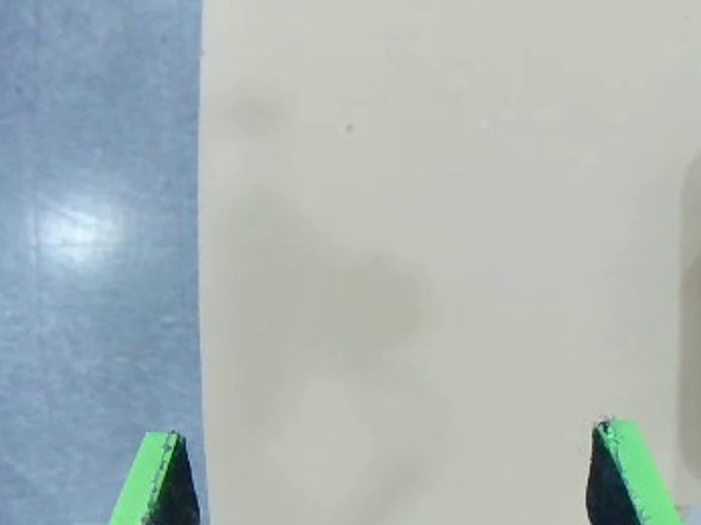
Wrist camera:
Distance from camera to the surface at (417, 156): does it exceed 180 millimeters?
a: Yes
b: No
a

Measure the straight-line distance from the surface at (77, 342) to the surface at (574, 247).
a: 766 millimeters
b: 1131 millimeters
b

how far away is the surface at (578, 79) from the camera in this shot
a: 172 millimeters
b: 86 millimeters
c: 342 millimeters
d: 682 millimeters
c

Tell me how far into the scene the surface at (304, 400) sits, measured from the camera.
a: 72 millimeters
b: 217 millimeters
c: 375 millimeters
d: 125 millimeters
c

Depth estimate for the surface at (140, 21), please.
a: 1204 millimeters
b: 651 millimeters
a

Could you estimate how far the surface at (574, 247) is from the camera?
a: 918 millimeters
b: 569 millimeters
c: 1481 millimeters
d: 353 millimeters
d

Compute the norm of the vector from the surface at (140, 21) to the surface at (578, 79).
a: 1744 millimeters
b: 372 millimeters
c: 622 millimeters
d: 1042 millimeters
d

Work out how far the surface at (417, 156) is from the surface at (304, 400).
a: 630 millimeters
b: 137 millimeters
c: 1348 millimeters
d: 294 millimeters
b

